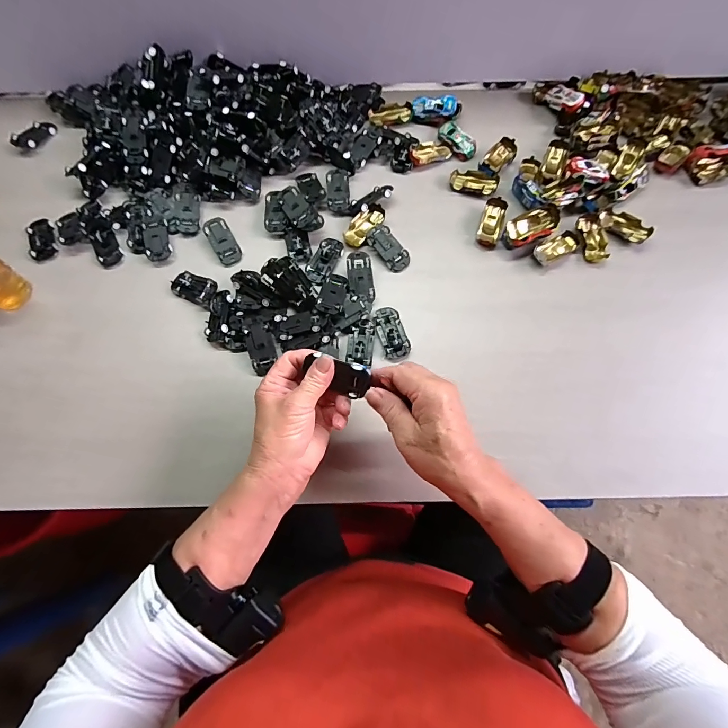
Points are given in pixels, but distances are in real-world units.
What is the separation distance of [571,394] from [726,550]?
3.548 feet

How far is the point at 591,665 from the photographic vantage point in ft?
0.875

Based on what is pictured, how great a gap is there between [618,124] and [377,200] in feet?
1.169

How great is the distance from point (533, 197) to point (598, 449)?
0.316 m

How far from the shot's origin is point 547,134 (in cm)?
53.3

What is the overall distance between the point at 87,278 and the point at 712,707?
26.84 inches

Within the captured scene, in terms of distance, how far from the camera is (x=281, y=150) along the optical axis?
1.624 ft

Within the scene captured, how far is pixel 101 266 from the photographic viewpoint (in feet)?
1.538

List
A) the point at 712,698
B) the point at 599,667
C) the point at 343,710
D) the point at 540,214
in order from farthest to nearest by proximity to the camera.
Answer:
the point at 540,214
the point at 599,667
the point at 712,698
the point at 343,710

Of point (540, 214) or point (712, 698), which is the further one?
point (540, 214)

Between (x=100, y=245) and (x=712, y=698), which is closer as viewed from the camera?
(x=712, y=698)

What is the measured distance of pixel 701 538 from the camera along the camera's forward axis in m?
1.023

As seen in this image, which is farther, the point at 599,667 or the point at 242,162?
the point at 242,162

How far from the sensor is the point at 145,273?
1.531 ft

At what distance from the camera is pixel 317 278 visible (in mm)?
460

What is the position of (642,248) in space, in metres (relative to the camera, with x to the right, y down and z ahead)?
(0.350, -0.145, 0.464)

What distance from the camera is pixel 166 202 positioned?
0.487m

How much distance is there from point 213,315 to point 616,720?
506mm

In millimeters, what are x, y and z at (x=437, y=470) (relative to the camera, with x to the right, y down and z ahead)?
(55, 80, 278)

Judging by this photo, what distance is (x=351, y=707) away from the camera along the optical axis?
20.0 centimetres

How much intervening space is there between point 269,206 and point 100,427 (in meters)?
0.330

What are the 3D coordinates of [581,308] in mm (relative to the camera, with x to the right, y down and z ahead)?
(263, -68, 447)

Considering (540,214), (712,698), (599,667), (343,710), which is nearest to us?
(343,710)
